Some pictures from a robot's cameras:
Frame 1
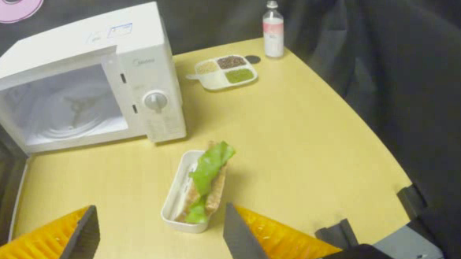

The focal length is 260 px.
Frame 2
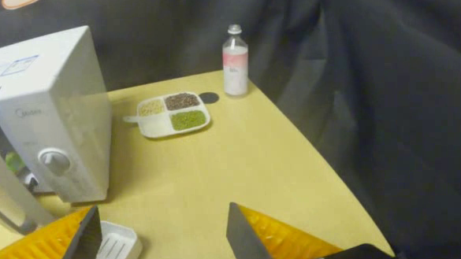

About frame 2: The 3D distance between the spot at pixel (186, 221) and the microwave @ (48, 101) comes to 27 cm.
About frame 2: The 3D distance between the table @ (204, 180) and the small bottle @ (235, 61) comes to 30 cm.
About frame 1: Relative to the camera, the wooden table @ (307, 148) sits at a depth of 49 cm.
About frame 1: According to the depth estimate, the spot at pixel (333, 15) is 85 cm from the camera.
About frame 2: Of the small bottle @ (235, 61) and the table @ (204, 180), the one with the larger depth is the small bottle.
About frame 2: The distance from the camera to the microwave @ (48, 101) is 22 cm.
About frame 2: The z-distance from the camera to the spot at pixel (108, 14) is 50 cm.
